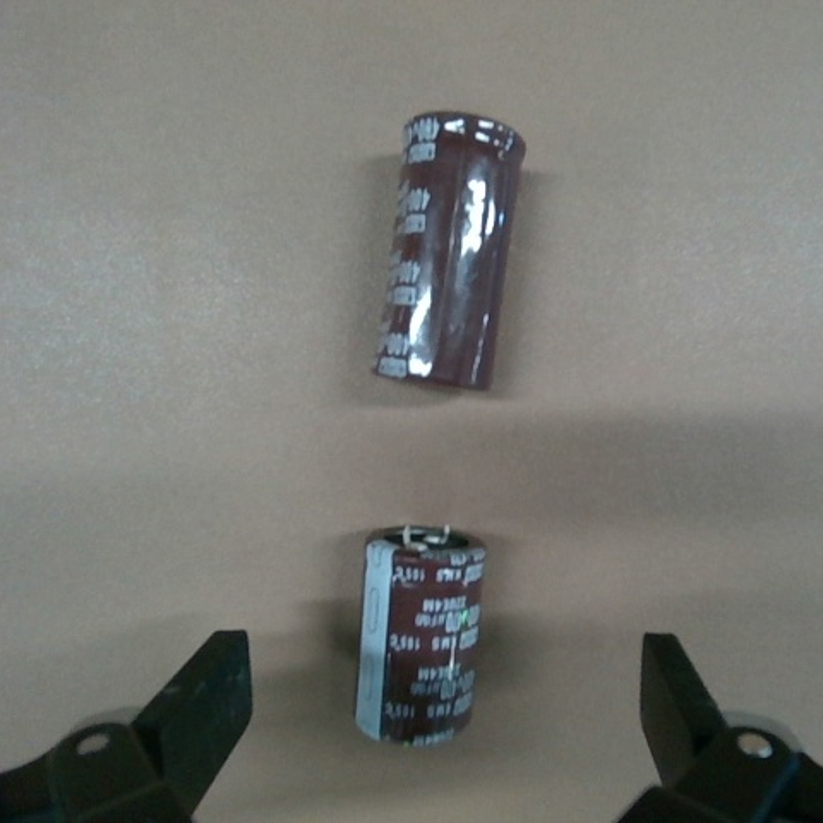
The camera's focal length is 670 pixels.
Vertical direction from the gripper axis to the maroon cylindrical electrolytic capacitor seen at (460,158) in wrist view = up
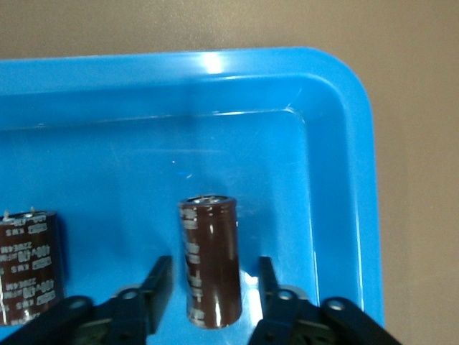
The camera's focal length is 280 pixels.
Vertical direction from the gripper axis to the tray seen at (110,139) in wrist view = up
